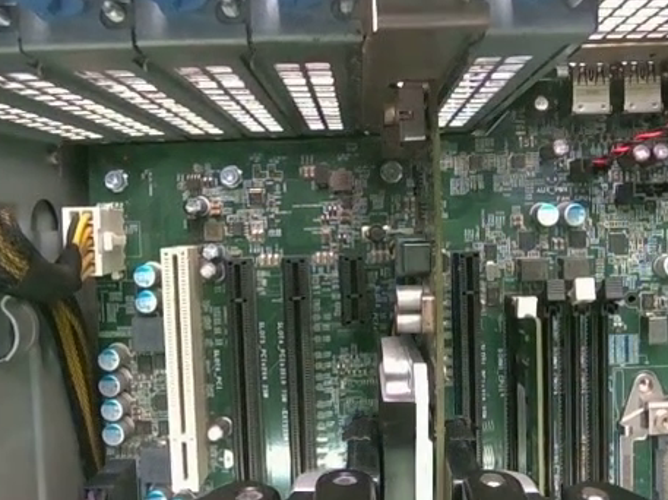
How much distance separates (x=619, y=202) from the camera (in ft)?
0.67

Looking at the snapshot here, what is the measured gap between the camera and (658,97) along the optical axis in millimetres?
189

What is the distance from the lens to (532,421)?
207mm

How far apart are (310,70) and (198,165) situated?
101 millimetres

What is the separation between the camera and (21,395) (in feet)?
0.61

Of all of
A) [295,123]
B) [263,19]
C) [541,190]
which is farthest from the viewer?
[541,190]

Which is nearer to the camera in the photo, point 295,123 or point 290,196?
point 295,123

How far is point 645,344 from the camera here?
0.679ft

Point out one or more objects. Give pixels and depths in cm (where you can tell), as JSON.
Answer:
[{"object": "thin flat gpu", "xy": [405, 399]}, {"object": "green motherboard", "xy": [332, 203], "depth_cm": 21.2}]

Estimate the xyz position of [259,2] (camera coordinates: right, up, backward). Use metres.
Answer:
(-0.013, 0.044, -0.102)

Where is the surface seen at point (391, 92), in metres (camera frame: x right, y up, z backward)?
(0.014, 0.039, -0.142)

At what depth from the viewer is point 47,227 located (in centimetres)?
20.5

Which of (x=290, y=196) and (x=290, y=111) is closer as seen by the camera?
(x=290, y=111)

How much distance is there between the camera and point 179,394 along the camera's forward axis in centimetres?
20.6

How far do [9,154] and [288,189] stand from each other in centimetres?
8.8

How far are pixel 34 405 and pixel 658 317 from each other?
217 mm

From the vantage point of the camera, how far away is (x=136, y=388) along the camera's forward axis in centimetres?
21.7

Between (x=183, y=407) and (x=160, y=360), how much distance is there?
0.02 metres
